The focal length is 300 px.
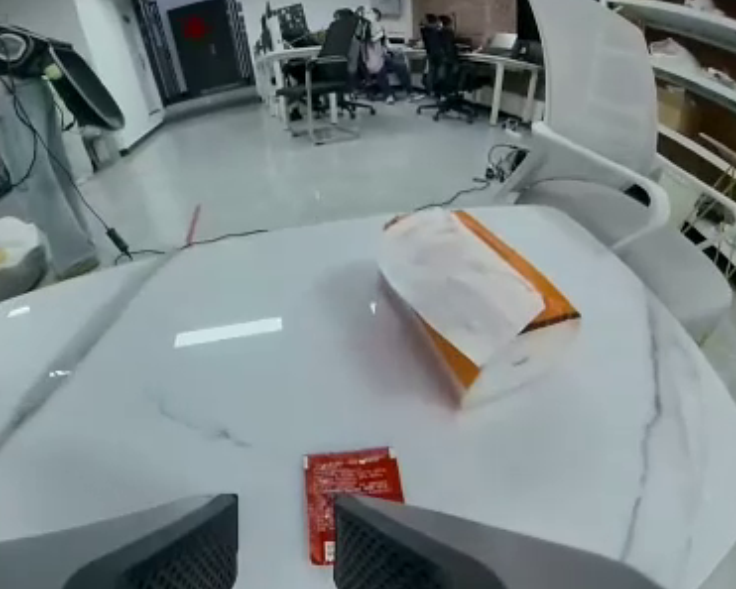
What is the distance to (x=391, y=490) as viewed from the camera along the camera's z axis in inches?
6.30

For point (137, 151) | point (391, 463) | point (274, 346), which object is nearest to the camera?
point (391, 463)

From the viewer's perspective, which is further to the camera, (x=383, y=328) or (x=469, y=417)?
(x=383, y=328)

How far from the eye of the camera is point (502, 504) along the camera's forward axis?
0.165 meters

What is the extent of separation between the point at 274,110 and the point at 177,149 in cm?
131.7

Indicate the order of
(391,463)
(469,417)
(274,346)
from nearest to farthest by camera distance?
(391,463) → (469,417) → (274,346)

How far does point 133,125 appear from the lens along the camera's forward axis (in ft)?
10.236

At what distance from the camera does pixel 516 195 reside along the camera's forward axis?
705 millimetres

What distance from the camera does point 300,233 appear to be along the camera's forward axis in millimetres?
388

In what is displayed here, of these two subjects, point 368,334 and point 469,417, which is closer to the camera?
point 469,417

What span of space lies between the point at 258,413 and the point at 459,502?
150 mm

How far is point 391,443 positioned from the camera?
0.625 feet

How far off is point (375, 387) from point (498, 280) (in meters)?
0.114

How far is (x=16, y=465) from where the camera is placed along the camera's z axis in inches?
4.51

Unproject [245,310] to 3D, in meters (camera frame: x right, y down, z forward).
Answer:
(-0.119, 0.013, 0.276)

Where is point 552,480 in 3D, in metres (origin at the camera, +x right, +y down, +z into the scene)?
(0.136, 0.119, 0.179)

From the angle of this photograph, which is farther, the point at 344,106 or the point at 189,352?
the point at 344,106

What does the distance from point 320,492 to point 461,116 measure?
417.5cm

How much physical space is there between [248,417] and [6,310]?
46.7cm

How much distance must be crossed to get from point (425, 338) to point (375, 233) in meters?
0.185

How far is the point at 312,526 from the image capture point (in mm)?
139

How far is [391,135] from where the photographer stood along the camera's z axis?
8.383 feet

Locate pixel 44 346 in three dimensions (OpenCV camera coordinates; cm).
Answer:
(-36.5, 4.3, 21.4)
